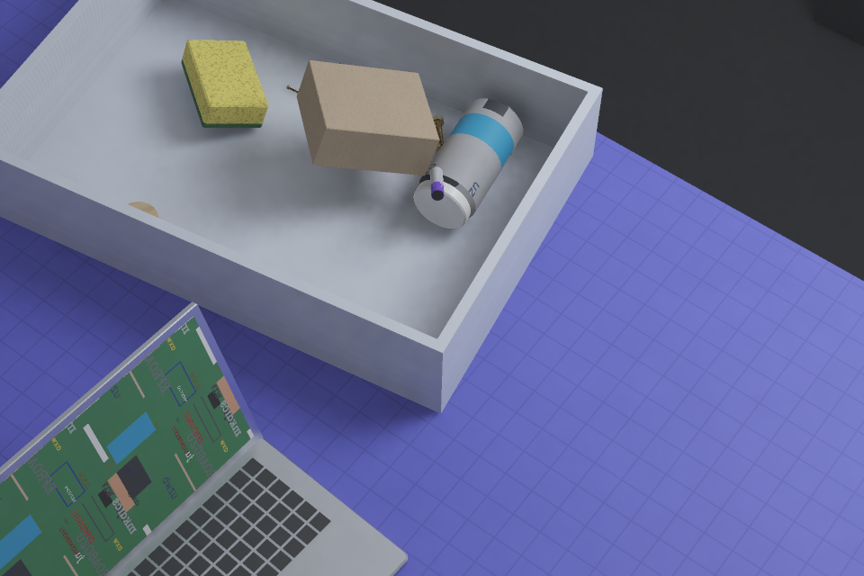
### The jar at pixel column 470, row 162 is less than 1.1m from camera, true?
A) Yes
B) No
B

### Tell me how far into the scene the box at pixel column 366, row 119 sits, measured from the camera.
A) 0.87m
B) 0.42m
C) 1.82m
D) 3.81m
C

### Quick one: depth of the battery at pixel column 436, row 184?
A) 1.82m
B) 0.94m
A

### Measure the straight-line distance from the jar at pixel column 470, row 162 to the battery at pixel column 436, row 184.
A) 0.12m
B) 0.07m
B

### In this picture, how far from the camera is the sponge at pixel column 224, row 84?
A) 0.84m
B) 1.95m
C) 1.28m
B

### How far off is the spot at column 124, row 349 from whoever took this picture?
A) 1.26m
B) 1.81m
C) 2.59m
B

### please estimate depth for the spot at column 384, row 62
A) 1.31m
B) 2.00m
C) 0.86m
B

